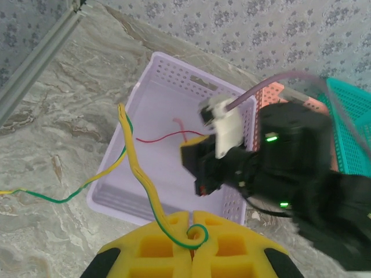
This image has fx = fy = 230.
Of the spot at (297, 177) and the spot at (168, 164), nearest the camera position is the spot at (297, 177).
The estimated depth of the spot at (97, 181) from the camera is 0.349 m.
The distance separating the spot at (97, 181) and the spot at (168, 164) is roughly 0.158 m.
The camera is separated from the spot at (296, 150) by 0.213 m.
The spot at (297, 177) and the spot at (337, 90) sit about 0.566 m from each other.
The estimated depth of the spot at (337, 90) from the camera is 0.653 m.
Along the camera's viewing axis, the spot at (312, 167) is 0.210 m out.
